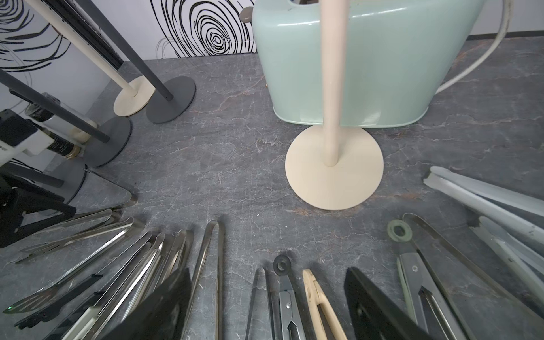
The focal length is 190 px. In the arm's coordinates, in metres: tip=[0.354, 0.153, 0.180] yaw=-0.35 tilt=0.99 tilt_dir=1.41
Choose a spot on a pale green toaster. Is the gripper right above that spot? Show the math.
Pale green toaster: pixel (407, 37)
Going straight down, the gripper lands at: (303, 280)
Offset right in the picture ≈ 0.126 m
Offset up in the picture ≈ 0.183 m
Picture right, in the arm's axes = (cos(yaw), sin(yaw)) = (cos(-0.35), sin(-0.35)) = (0.939, -0.343)
Picture up, in the arm's axes = (-sin(yaw), cos(yaw)) = (0.343, 0.939)
Move = offset right × picture right + offset up × picture up = 0.126 × (0.939, -0.343) + 0.183 × (0.343, 0.939) = (0.181, 0.129) m
Goal = tip + move = (0.354, 0.153) + (0.181, 0.129) = (0.535, 0.282) m
Length of the move = √(0.181² + 0.129²) = 0.222 m
Lined up (within 0.02 m)? 0.222 ≥ 0.02, so no
